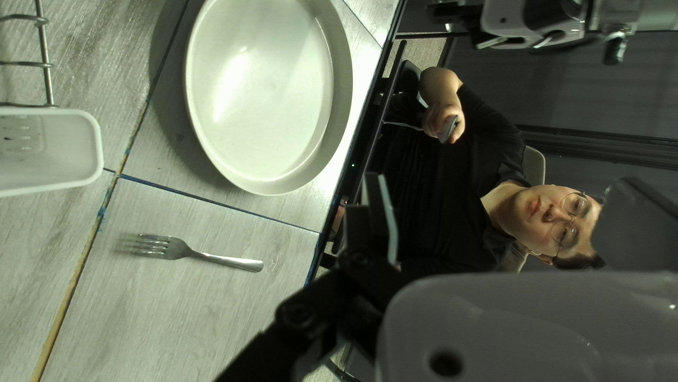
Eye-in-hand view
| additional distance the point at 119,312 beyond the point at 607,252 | 22.1 cm |
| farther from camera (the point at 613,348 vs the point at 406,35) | The point at 406,35 |
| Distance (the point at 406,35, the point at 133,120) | 162.5 cm |
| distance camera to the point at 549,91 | 211.4 cm |
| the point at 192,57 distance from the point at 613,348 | 38.7 cm |
